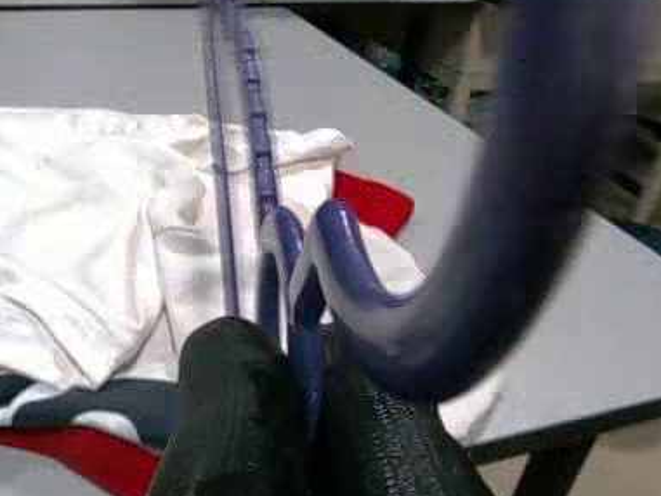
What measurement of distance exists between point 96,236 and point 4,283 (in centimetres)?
5.2

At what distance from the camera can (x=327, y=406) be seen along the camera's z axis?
2.88 inches

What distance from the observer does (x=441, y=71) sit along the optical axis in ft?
3.721

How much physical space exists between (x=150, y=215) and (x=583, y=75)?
304 mm

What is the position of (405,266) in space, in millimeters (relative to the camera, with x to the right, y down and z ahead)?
(34, 9, 342)

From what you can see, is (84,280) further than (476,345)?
Yes

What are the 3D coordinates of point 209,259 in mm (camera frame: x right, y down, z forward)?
(-53, 5, 301)

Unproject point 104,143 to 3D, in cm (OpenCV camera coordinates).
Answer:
(-13.6, -6.3, 42.0)

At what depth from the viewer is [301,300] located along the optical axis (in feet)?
0.265

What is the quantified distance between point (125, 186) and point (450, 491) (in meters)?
0.338

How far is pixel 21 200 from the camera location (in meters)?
0.349

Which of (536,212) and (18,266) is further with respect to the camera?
(18,266)

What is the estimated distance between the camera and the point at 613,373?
0.358 metres

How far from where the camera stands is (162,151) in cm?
41.8

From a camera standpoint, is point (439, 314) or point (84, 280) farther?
point (84, 280)

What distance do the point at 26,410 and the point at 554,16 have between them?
0.253m

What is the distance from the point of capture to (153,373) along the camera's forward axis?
27.4cm

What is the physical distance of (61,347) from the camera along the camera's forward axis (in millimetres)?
266

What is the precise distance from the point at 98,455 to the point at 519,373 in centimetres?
20.3

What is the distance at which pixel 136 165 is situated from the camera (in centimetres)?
39.8

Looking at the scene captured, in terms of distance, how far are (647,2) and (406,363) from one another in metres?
0.031
